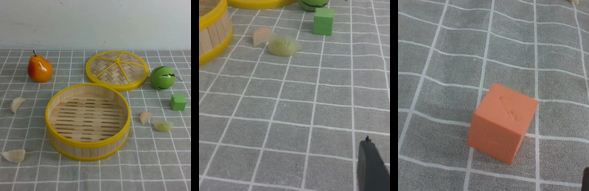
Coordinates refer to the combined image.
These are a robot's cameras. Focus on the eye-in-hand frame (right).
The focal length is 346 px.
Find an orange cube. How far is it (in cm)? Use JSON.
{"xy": [503, 122], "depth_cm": 22.0}
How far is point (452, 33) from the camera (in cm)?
33.2
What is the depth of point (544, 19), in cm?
37.9
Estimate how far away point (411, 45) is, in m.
0.308
